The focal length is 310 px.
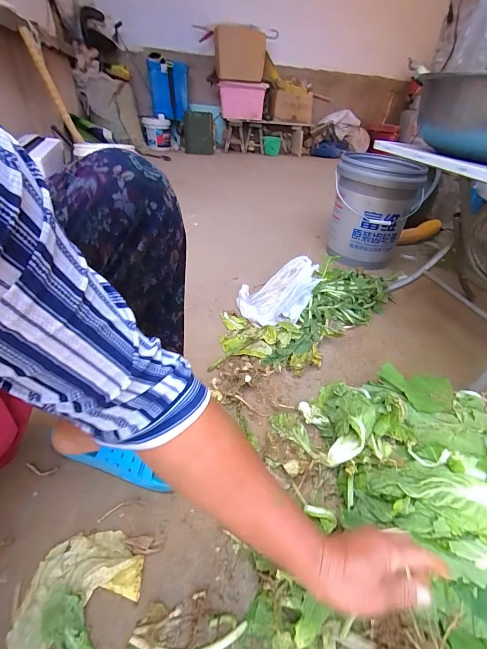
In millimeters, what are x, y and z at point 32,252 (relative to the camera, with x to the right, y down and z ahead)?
(-103, -37, 165)

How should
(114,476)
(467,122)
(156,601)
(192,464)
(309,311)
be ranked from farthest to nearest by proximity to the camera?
(309,311) > (467,122) > (114,476) > (156,601) > (192,464)

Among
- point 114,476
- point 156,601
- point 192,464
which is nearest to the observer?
point 192,464

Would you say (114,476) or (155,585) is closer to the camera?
(155,585)

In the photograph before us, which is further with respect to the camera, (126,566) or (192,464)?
(126,566)

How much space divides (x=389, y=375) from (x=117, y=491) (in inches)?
20.52

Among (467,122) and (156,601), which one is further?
(467,122)

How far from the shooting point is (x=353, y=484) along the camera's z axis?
48.8 centimetres

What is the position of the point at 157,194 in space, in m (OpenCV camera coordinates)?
(-0.083, -0.133, 0.320)

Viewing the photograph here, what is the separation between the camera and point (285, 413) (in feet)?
2.015

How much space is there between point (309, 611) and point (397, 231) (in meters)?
1.124

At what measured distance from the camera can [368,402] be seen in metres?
0.533

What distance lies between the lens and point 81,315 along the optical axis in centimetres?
19.5

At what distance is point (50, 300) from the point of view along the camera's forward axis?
178 mm

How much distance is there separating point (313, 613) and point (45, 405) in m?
0.382

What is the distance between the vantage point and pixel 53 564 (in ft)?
1.444

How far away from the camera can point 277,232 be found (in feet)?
5.190

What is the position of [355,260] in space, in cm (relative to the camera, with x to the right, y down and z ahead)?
(44.7, -25.8, 117.1)

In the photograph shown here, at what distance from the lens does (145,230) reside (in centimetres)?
32.4

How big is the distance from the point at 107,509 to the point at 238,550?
0.668 ft

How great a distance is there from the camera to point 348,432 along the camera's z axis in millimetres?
527

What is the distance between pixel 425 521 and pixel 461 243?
28.82 inches

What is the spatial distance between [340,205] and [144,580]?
1152mm
